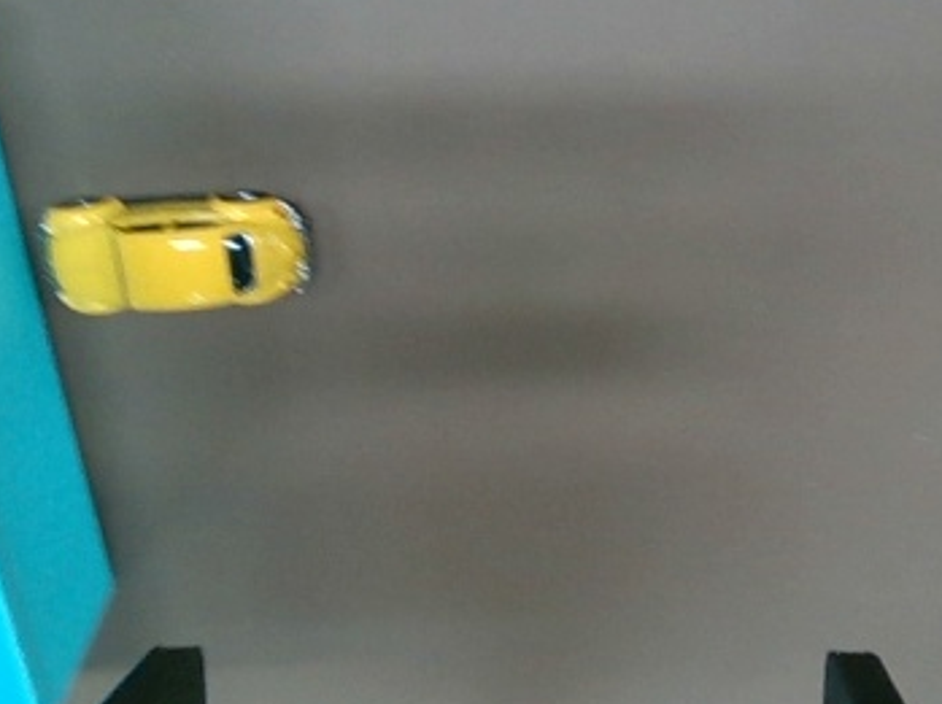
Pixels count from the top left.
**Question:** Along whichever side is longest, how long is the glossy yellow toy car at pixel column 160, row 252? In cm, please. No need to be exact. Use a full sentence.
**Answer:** The estimate for the length of the glossy yellow toy car at pixel column 160, row 252 is 11 cm.

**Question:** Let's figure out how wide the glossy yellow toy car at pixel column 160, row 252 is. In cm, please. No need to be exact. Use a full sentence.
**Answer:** Measured across, the glossy yellow toy car at pixel column 160, row 252 comes to 5 cm.

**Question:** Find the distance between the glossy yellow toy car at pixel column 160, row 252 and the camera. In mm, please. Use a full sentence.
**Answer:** From where the picture was taken, the glossy yellow toy car at pixel column 160, row 252 is about 429 mm away.

